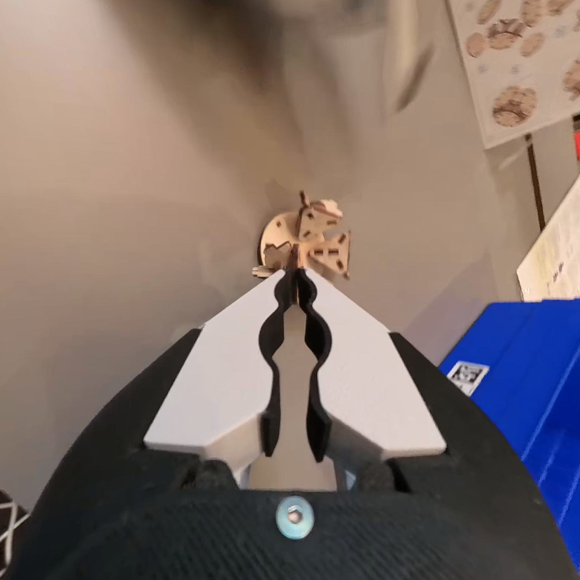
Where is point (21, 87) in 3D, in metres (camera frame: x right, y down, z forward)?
(-0.114, -0.085, 0.140)

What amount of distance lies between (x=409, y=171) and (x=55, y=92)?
25.1 cm

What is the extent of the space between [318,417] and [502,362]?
280mm

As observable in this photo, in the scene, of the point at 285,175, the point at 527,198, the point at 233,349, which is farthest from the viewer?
the point at 527,198

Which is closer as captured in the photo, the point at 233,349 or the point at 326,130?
the point at 233,349

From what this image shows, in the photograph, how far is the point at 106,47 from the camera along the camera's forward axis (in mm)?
156

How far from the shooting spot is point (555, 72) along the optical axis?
29.4 centimetres

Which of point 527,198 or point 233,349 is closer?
point 233,349

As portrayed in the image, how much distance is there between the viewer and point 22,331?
0.464ft

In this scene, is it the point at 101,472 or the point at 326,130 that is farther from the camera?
the point at 326,130

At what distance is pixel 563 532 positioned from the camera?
1.006ft

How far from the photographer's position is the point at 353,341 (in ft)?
0.30

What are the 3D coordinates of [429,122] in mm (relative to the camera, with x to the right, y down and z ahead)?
(130, -155, 295)

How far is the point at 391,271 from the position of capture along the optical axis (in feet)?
0.90

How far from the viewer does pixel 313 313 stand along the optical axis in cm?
10.2

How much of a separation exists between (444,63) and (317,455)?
369 mm

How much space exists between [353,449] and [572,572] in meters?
0.04

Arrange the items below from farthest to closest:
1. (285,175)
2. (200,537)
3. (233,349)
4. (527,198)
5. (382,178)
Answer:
(527,198)
(382,178)
(285,175)
(233,349)
(200,537)

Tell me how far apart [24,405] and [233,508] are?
0.14 meters

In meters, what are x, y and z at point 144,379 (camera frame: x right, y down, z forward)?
(-0.036, 0.022, 0.079)

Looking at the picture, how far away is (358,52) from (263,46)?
0.280 feet

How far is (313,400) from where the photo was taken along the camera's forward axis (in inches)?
2.89

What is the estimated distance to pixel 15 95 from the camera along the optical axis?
13.9cm
